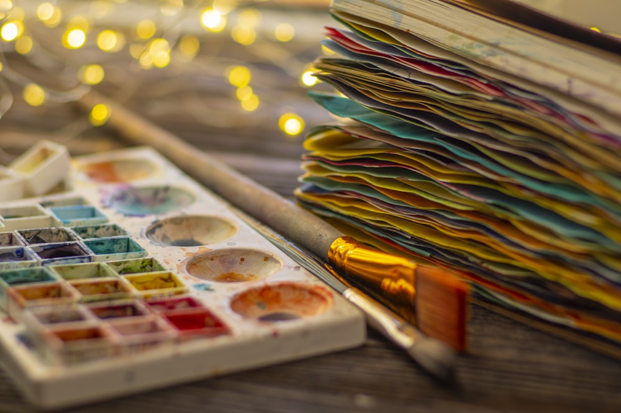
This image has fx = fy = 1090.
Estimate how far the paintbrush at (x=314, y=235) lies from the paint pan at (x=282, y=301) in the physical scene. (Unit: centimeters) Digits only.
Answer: 4.3
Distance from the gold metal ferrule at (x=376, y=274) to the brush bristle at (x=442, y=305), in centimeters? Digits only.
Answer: 3.3
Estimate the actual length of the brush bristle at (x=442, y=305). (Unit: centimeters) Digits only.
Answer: 2.4
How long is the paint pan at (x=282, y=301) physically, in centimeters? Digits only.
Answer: 2.9
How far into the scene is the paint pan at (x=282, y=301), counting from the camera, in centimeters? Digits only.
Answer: 32.0
